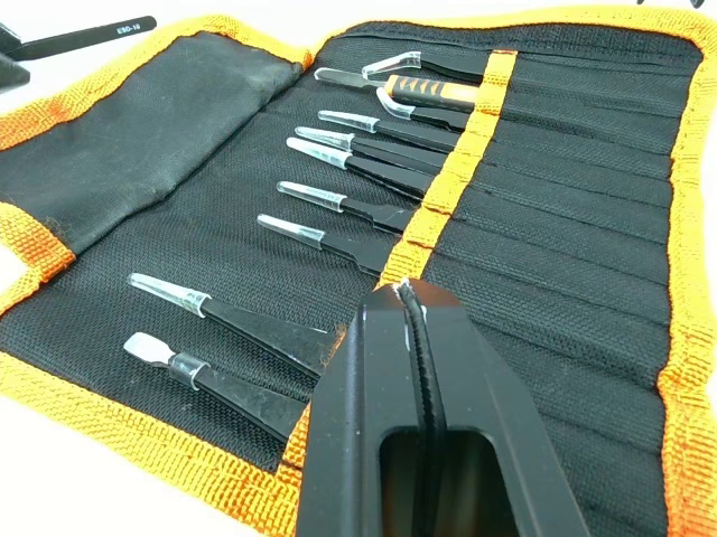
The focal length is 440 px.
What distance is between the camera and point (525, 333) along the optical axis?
10.5 cm

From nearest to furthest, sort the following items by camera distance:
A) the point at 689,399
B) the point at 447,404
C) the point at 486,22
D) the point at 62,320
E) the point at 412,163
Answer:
1. the point at 447,404
2. the point at 689,399
3. the point at 62,320
4. the point at 412,163
5. the point at 486,22

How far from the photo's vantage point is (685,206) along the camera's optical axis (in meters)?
0.130

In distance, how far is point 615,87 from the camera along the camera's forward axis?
16.5 cm

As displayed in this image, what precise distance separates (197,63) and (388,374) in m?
0.173

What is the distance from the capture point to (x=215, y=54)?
0.188 metres

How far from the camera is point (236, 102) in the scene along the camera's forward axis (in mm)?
178

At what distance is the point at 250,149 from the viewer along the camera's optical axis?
0.165 m

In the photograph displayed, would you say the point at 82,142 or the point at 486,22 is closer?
the point at 82,142

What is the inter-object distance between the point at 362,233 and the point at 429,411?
0.078 m

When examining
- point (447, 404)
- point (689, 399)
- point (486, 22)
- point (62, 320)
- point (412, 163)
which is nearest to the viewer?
point (447, 404)

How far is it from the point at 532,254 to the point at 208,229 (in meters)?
0.097

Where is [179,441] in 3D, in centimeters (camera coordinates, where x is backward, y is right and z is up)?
(-9.5, -3.8, -3.8)

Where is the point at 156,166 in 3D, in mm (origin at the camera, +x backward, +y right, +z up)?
(-156, -71, 36)

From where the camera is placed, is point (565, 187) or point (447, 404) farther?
point (565, 187)

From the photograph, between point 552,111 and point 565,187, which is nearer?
point 565,187

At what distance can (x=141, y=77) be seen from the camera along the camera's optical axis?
177mm

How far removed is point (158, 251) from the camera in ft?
0.436

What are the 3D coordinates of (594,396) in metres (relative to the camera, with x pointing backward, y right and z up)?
(-0.095, 0.052, -0.028)

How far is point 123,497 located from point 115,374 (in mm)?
30

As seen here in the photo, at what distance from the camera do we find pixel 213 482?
90mm

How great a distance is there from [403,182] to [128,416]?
0.100m

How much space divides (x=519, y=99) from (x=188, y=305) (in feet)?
0.461
